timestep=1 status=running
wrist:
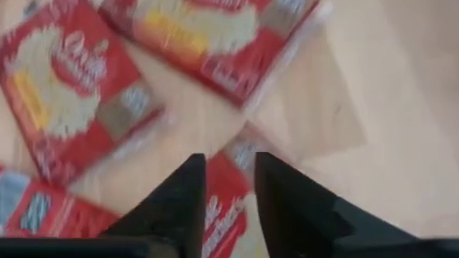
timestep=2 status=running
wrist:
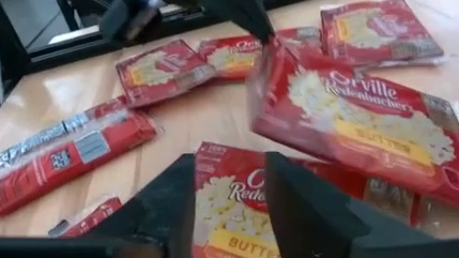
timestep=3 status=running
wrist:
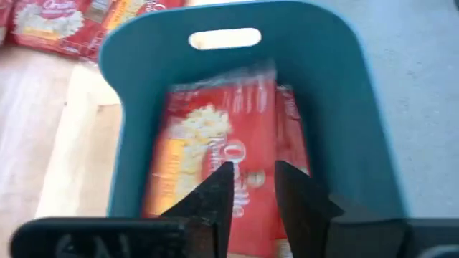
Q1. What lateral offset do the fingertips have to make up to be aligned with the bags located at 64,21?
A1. It comes to 0.249 m to the left.

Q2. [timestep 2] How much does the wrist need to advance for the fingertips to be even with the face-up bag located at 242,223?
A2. Looks like 0.081 m.

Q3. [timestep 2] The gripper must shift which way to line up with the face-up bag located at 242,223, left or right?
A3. For the face-up bag located at 242,223, it's right.

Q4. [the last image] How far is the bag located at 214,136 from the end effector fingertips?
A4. About 0.084 m from the bag located at 214,136.

